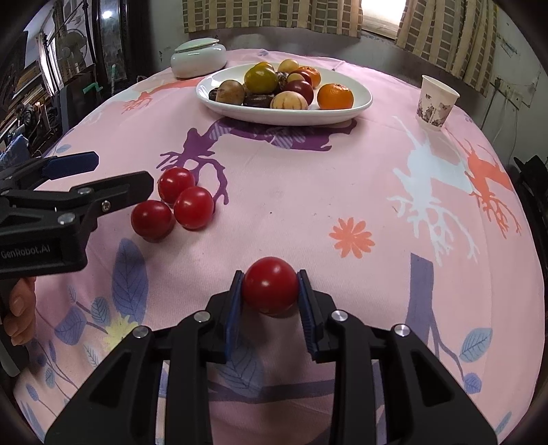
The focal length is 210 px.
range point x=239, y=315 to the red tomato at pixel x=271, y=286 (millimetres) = 23
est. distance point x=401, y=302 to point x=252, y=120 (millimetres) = 214
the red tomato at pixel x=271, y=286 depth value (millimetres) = 101
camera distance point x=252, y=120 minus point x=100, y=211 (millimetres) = 132
